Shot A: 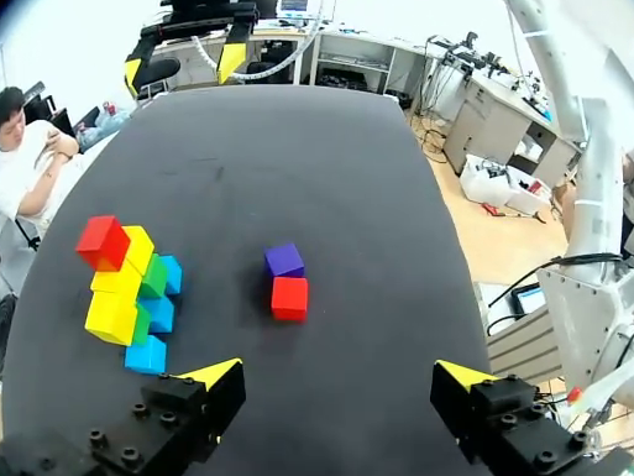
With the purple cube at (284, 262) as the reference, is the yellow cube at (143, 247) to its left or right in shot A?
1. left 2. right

1

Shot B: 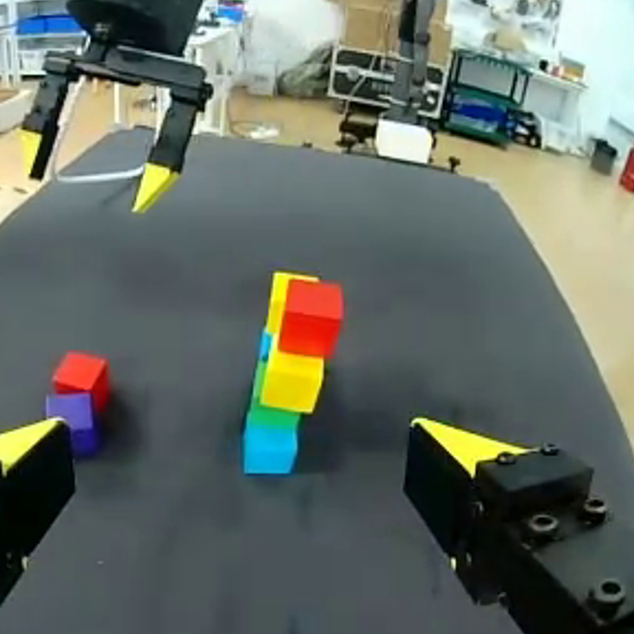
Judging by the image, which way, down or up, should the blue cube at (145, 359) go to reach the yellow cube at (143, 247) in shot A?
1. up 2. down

1

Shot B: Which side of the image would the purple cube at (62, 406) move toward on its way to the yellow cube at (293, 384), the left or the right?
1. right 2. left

1

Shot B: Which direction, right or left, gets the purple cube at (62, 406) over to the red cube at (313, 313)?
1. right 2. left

1

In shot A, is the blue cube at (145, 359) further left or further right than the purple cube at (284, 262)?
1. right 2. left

2

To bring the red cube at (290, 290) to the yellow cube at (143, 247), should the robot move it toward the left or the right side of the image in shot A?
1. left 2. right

1

